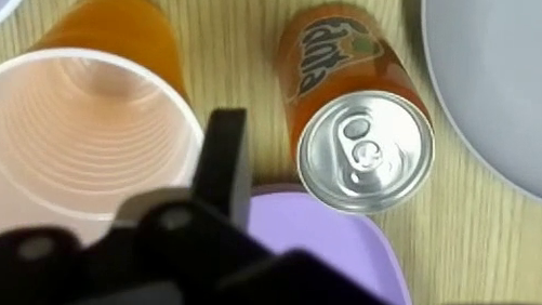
Question: Which direction, left or right, would a camera pan that heads away from the orange cup?
Answer: right

Question: Pulling the orange cup to centre it in the picture: is the leading edge its left or right side?
Answer: right

